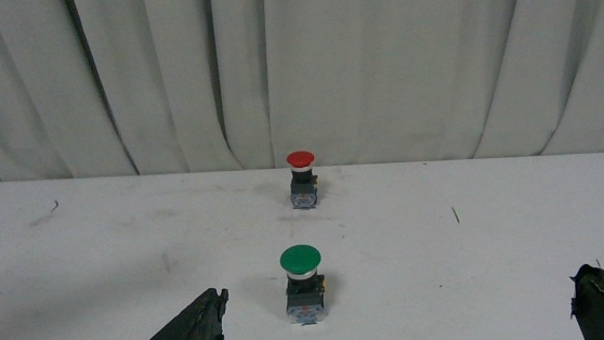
Straight-line range from the fingertips to the green-capped button at (299,259): 311mm.
